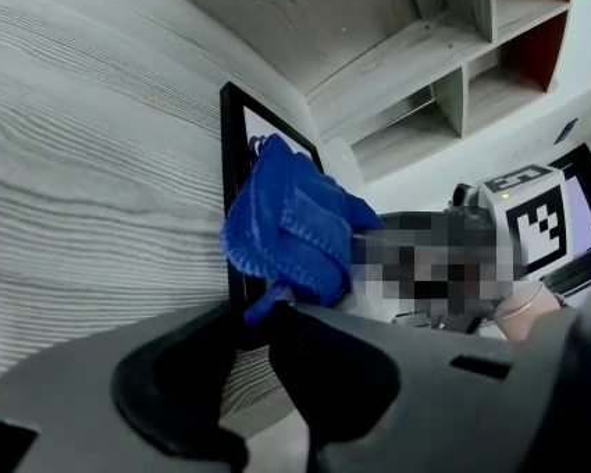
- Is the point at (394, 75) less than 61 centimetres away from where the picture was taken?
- yep
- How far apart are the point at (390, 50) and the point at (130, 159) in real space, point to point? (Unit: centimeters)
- around 44 centimetres
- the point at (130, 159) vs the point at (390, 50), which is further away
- the point at (390, 50)
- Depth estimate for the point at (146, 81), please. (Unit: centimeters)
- around 9 centimetres
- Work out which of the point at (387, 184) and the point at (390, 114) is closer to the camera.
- the point at (390, 114)
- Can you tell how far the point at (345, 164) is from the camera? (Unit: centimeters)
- around 44 centimetres
